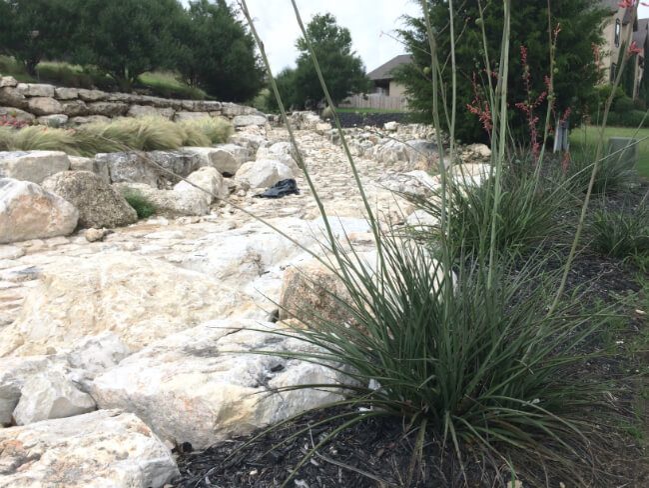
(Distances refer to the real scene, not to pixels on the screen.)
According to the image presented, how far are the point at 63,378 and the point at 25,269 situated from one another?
2678 millimetres

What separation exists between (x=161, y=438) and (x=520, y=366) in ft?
3.74

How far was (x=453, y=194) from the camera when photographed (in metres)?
3.89

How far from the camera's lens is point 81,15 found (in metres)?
16.2

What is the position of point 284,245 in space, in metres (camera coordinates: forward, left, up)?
(4.23, 0.30, -0.01)

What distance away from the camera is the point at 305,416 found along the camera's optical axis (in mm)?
1823

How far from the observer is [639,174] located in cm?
697

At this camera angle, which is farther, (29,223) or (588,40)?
(588,40)

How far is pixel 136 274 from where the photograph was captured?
319cm

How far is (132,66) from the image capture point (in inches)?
657

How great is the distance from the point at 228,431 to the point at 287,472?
30 centimetres

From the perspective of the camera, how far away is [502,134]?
1699 millimetres

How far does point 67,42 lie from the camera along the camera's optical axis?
16078mm

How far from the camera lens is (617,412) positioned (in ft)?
6.18

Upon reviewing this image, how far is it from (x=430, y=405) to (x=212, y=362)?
0.81 meters

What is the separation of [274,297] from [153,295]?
647 mm

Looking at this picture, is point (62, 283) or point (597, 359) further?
point (62, 283)

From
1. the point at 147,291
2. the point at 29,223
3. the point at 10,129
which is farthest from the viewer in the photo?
the point at 10,129

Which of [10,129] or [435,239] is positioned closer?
[435,239]

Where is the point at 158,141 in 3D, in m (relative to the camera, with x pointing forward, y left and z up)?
(9.36, 2.71, 1.67)

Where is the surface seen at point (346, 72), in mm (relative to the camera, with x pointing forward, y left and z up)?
(27266, -1066, 8128)

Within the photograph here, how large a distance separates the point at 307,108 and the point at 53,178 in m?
21.6

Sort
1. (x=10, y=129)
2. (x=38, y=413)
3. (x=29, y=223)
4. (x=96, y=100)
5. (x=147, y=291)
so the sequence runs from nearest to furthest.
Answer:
(x=38, y=413) < (x=147, y=291) < (x=29, y=223) < (x=10, y=129) < (x=96, y=100)
